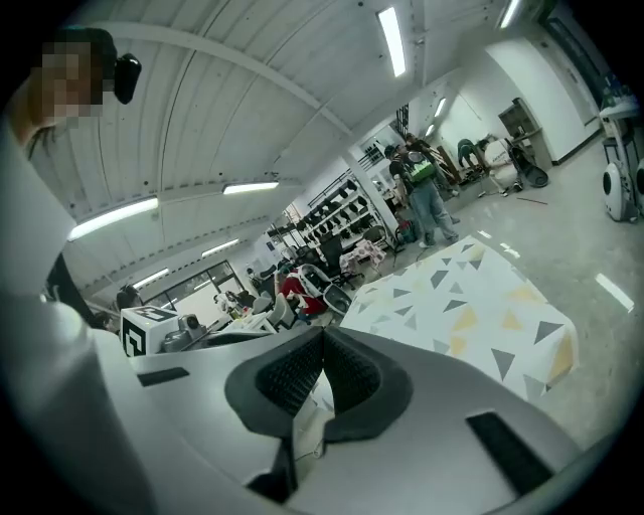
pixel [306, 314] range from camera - 2.01 m
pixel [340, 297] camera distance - 2.04 m
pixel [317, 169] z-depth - 3.91 m
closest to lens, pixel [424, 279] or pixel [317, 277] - pixel [424, 279]
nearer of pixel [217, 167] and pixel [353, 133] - pixel [217, 167]
